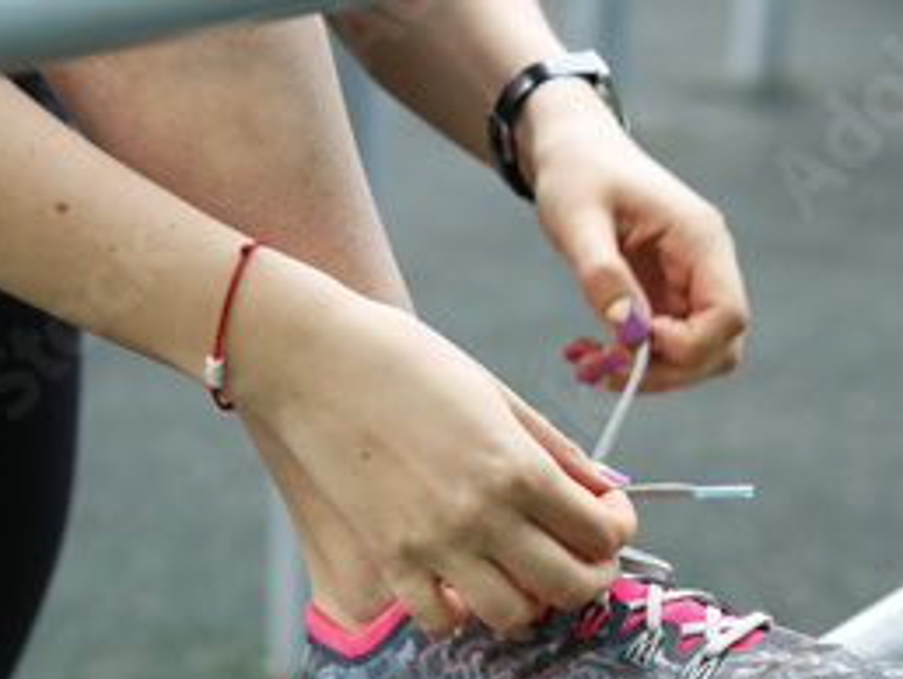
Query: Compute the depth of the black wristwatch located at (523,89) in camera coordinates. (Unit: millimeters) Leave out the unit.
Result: 1383
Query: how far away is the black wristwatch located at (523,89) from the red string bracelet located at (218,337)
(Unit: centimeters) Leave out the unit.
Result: 28.1
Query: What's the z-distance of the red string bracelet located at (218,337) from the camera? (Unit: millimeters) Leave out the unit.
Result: 1155
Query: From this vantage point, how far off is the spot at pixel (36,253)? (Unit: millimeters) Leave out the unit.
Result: 1141
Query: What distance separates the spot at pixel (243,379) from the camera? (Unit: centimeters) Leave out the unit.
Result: 116.5
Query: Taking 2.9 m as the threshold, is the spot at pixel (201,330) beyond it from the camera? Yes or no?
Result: no
